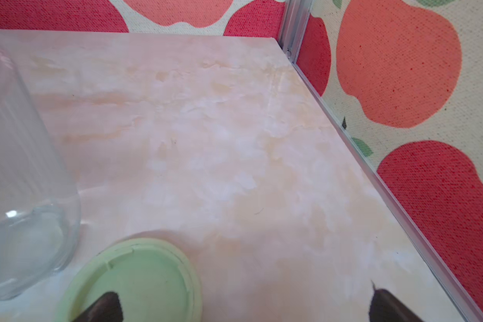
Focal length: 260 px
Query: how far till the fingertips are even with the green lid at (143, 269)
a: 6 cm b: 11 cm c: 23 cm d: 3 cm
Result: a
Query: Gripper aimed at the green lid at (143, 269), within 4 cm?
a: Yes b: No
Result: b
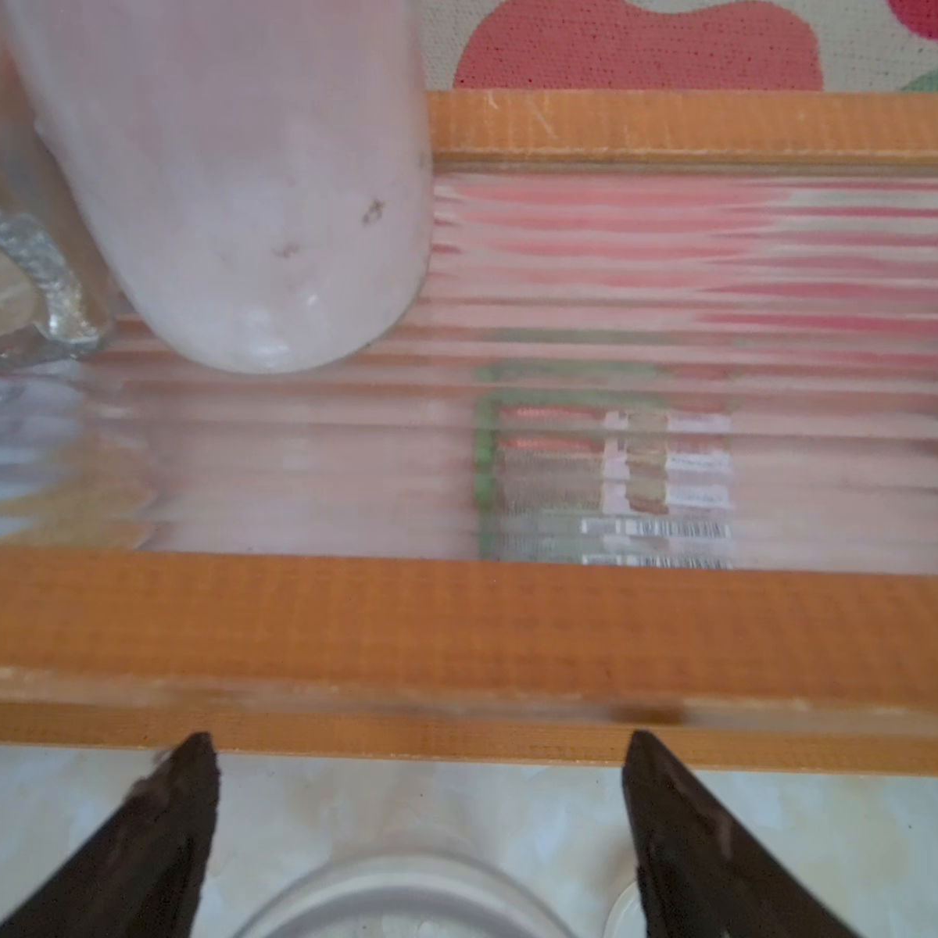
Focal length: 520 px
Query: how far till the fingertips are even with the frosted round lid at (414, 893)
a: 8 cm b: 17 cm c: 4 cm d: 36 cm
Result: c
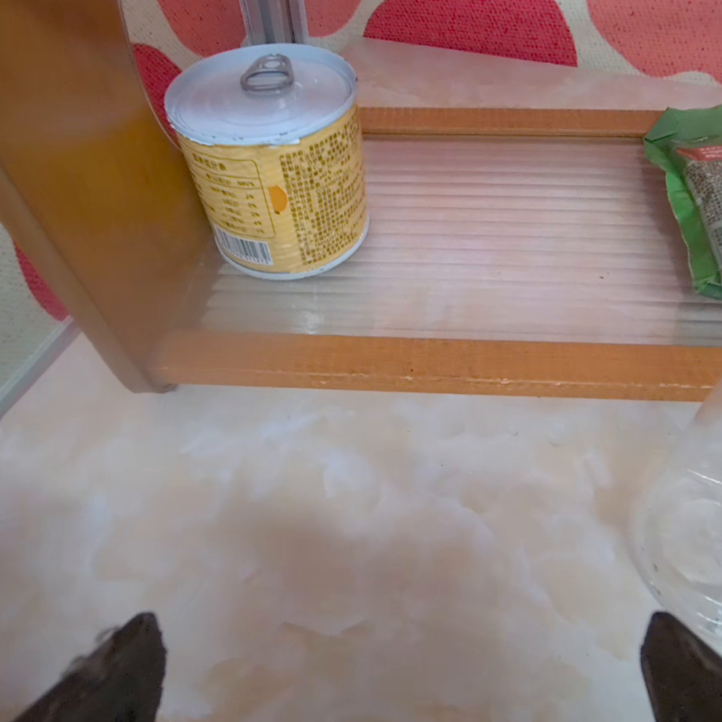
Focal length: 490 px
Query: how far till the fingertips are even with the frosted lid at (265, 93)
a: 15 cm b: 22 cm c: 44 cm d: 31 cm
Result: a
